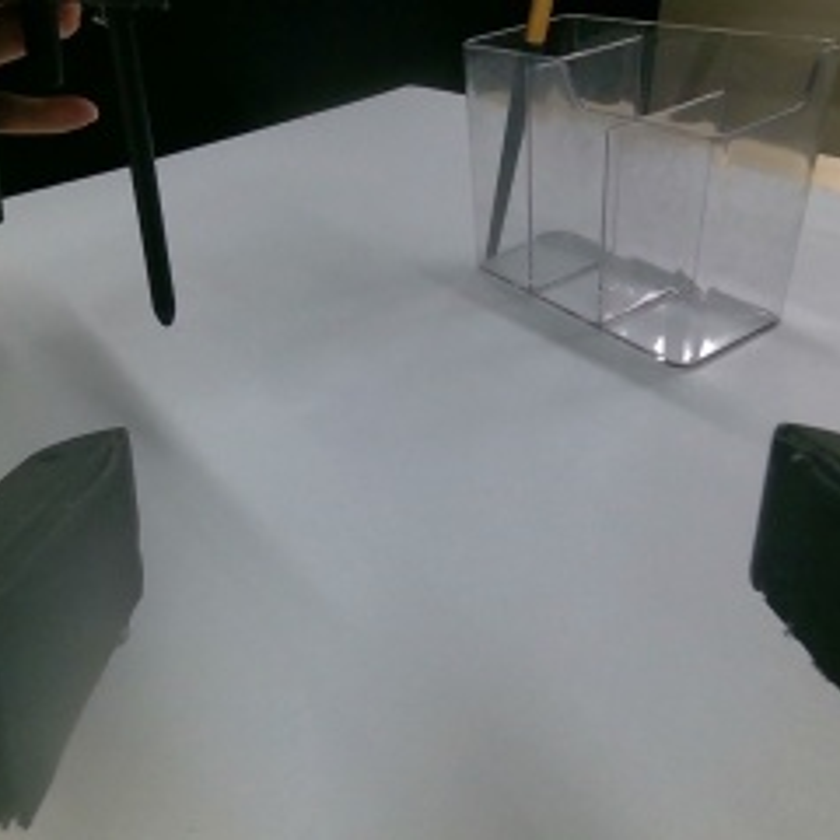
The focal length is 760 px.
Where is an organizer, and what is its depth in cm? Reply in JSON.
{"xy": [645, 124], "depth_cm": 24.0}
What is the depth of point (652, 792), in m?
0.155
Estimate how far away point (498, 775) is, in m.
0.163
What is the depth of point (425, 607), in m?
0.203
